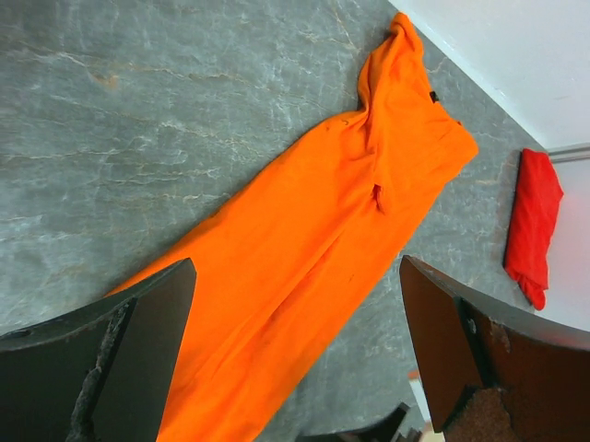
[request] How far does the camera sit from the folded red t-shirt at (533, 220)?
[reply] The folded red t-shirt at (533, 220) sits about 669 mm away.
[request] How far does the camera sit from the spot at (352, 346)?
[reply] The spot at (352, 346) sits about 430 mm away.
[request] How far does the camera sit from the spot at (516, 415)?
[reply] The spot at (516, 415) sits about 71 mm away.
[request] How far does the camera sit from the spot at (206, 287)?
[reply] The spot at (206, 287) sits about 318 mm away.
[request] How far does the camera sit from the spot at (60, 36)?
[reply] The spot at (60, 36) sits about 261 mm away.
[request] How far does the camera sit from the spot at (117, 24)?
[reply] The spot at (117, 24) sits about 283 mm away.
